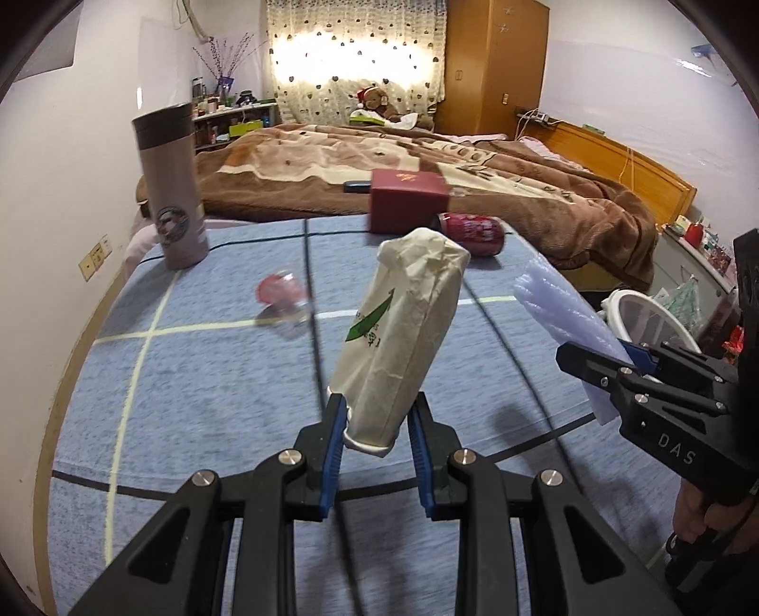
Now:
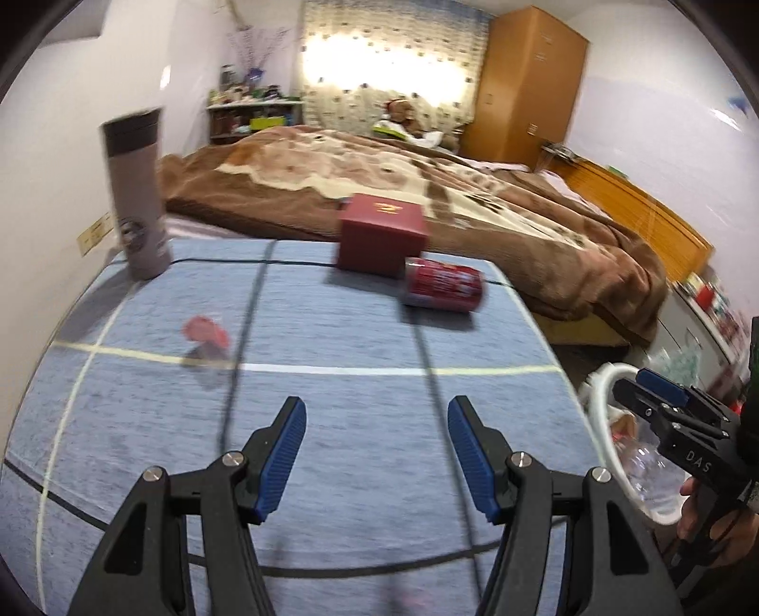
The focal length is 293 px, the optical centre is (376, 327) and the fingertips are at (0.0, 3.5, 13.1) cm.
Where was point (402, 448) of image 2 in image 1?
[477, 358]
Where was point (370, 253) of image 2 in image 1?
[402, 214]
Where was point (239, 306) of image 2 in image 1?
[297, 271]
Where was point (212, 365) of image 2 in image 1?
[287, 319]
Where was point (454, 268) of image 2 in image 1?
[477, 218]
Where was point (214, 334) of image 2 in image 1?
[289, 290]
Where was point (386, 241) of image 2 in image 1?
[416, 203]
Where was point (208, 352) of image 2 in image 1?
[280, 310]
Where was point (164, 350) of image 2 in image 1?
[233, 317]
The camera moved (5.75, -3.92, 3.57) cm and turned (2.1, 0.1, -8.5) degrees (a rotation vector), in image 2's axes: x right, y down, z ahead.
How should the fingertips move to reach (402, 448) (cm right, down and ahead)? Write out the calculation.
In image 1: (477, 358)
Lens distortion: small
Corrected for the turn = (477, 358) rotated by (-2.1, -0.1, 8.5) degrees = (470, 384)
Parallax in x = 470 - 402 = 68 px
Pixels from centre = 470 - 376 = 94 px
Depth = (focal length * move right - pixels from centre * move ahead) / parallax = (293 * 5.75 - 94 * 3.57) / 68 = (1684.75 - 335.58) / 68 = 1349.17 / 68 = 19.8 cm
Right of the camera ~ 1.9 cm
Down from the camera ~ 8.7 cm
From the fingertips = (right, down, depth) - fingertips = (1.9, 8.7, 19.8) - (0.0, 3.5, 13.1) = (1.9, 5.2, 6.7) cm
Is that point where the fingertips would close? no
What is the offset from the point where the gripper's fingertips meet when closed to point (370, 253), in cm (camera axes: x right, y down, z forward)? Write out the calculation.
In image 1: (402, 214)
Lens distortion: too large to triangulate
Depth by eye ~ 31.4 cm
Right of the camera ~ -0.7 cm
Down from the camera ~ -8.1 cm
From the fingertips = (right, down, depth) - fingertips = (-0.7, -8.1, 31.4) - (0.0, 3.5, 13.1) = (-0.7, -11.6, 18.3) cm
Is that point where the fingertips would close? no
